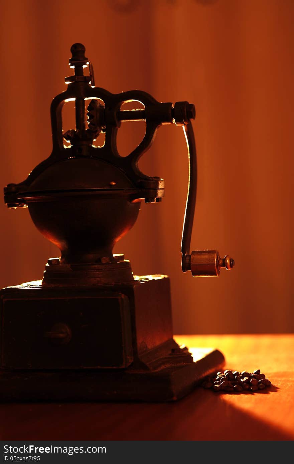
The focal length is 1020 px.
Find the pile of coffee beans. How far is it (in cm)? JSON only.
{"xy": [236, 382], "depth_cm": 99.7}
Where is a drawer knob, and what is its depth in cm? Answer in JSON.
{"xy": [59, 334], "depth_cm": 96.9}
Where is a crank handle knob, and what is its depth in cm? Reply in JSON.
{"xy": [207, 263], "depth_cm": 99.8}
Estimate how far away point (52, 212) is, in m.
1.002
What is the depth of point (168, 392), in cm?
94.5
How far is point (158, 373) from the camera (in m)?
0.956
